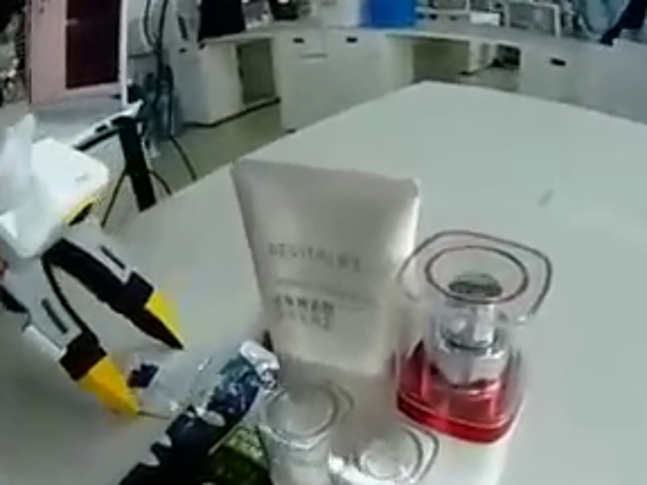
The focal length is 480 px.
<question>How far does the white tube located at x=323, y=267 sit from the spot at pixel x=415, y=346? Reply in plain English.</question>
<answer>They're about 3.5 cm apart.</answer>
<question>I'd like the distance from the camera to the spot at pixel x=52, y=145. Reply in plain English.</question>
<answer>Somewhere near 25.1 cm.</answer>
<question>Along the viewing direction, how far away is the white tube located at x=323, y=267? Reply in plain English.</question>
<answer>The camera is 13.9 cm from the white tube located at x=323, y=267.</answer>
